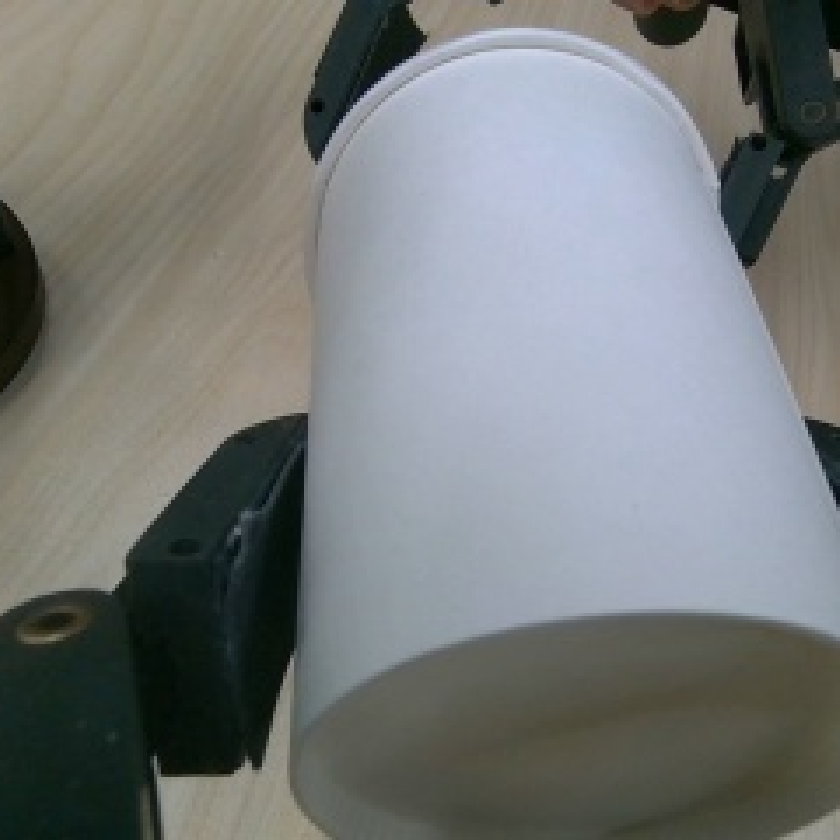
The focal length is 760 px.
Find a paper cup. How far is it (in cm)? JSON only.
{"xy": [596, 663], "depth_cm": 5.6}
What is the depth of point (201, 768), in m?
0.071
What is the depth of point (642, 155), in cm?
9.0
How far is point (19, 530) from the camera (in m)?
0.174
